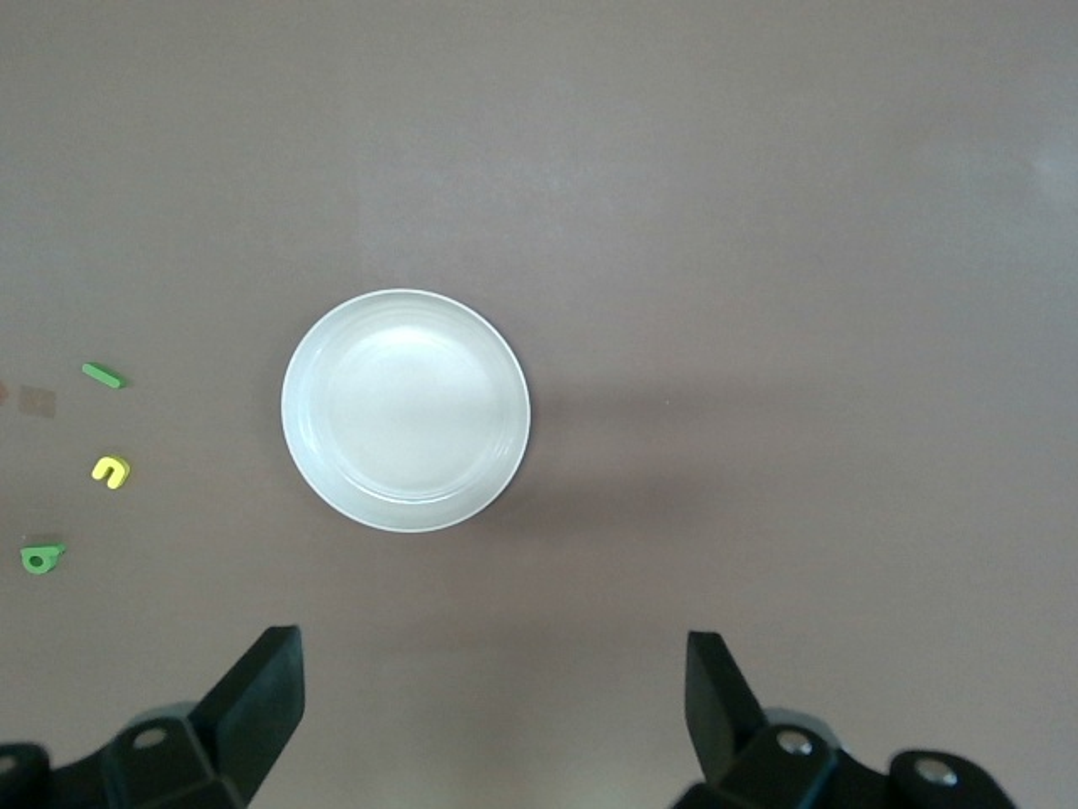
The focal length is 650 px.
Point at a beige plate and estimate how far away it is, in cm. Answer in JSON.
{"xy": [406, 410], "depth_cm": 53.9}
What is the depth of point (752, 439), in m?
0.551
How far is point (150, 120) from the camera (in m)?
0.501
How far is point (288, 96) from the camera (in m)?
0.499
